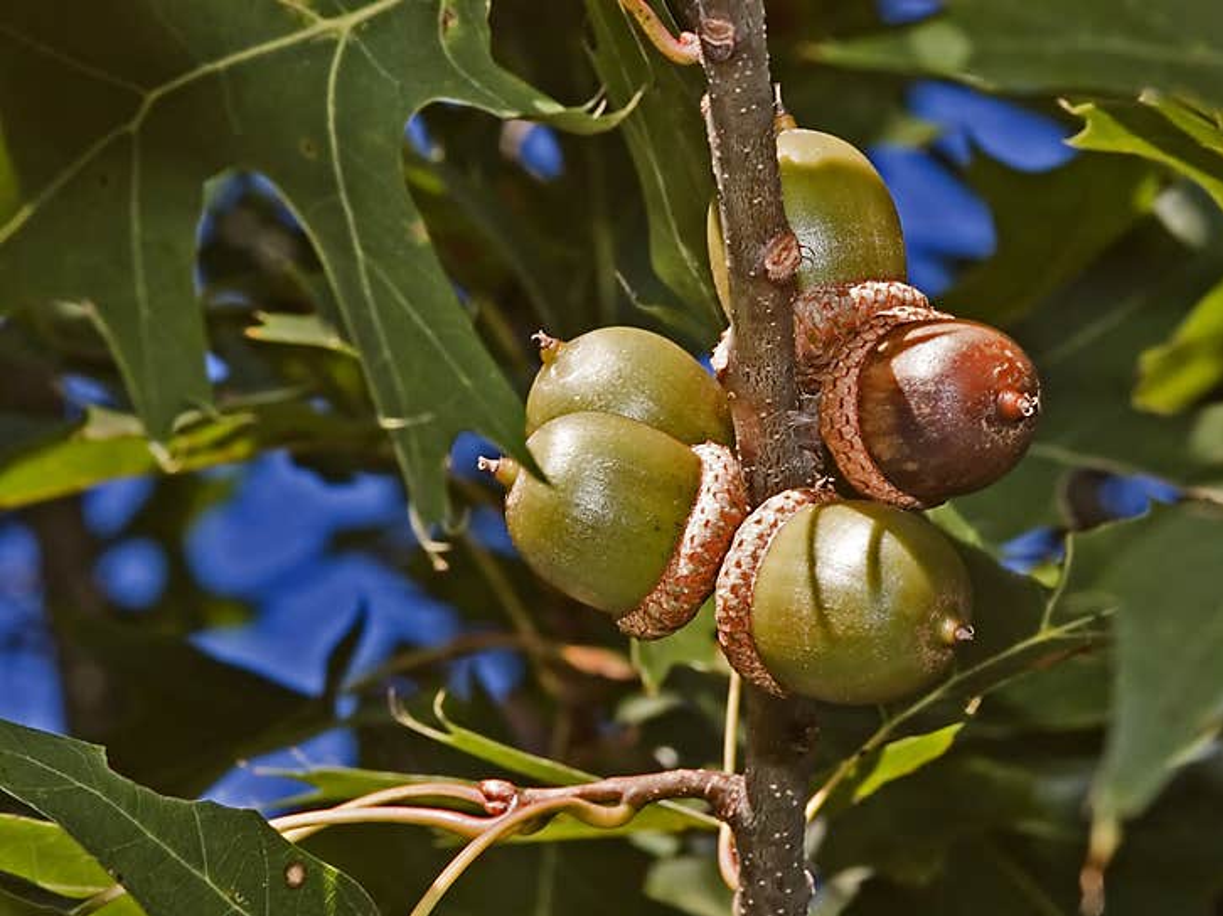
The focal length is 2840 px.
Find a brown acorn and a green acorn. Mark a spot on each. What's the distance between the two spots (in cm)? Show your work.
Brown acorn: at (927, 406), depth ≈ 24.6 cm
Green acorn: at (625, 516), depth ≈ 25.0 cm
Gap across the image ≈ 2.8 cm
Depth gap = 25.0 − 24.6 = 0.4 cm
Straight-line distance = √(gap across the image² + depth gap²) = √(2.8² + 0.4²) = 2.8 cm
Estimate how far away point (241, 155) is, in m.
0.263
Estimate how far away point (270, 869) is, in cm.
25.7
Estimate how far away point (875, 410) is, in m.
0.248
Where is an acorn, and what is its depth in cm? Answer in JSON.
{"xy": [841, 598], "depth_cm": 23.9}
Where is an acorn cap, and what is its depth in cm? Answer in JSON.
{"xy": [747, 578], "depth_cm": 24.9}
